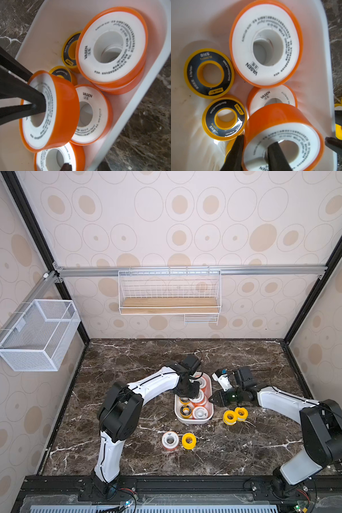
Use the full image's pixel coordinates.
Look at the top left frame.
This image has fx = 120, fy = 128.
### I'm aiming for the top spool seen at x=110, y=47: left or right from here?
right

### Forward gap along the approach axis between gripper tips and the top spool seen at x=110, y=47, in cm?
7.5

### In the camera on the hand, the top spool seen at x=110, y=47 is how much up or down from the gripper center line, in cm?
8.0 up

